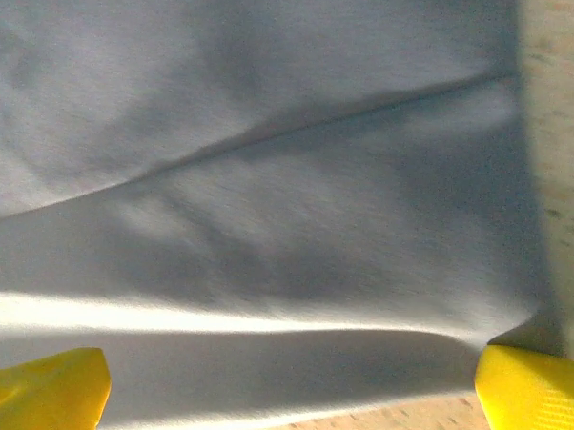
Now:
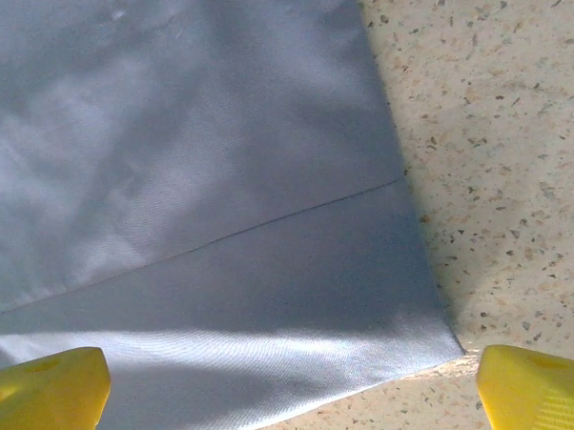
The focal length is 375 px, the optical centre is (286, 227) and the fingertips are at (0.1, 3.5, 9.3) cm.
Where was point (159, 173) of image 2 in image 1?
[65, 45]
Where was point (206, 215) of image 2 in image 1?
[149, 126]
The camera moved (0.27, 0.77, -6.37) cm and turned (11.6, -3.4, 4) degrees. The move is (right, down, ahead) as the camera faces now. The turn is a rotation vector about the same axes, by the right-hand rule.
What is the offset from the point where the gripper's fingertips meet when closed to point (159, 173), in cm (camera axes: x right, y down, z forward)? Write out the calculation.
Same point in image 1: (65, 45)
Lens distortion: small
With the camera's turn undone = (65, 45) rotated by (-11.6, 3.4, -4) degrees = (99, 149)
Parallax in x = 99 − 159 = -60 px
Pixels from centre = 99 − 286 = -187 px
Depth = (focal length × move right − pixels from centre × move ahead) / parallax = (375 × 0.27 − (-187) × (-6.37)) / (-60) = (101.25 − 1191.19) / (-60) = -1089.94 / (-60) = 18.2 cm
Right of the camera = (x − centre x) × depth / focal length = (159 − 286) × 18.2 / 375 = -6.2 cm
Down from the camera = (y − centre y) × depth / focal length = (173 − 227) × 18.2 / 375 = -2.6 cm
From the fingertips = (right, down, depth) − fingertips = (-6.2, -2.6, 18.2) − (0.1, 3.5, 9.3) = (-6.3, -6.1, 8.9) cm
Between the fingers? no
